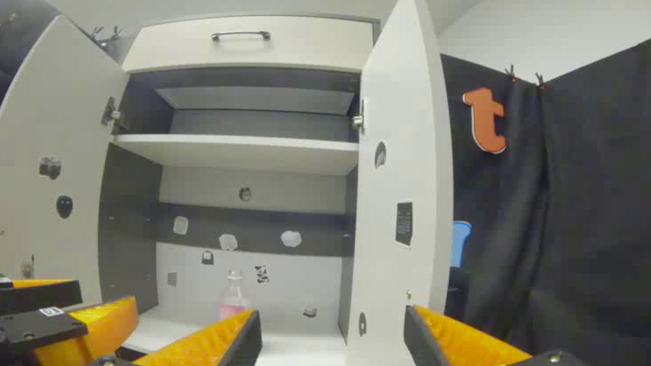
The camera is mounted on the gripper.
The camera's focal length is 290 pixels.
From the spot at (446, 313) to the bottle at pixel (232, 300) it is 24.5 inches.
The range from the camera to the spot at (166, 136) is 18.3 inches.
The depth of the spot at (252, 211) is 28.4 inches.
When the spot at (477, 260) and the bottle at pixel (232, 300) are compared by distance to the camera, the closer is the bottle at pixel (232, 300).
The spot at (446, 313) has a depth from the camera of 28.7 inches.
The spot at (149, 95) and the spot at (452, 125) are 34.6 inches apart.
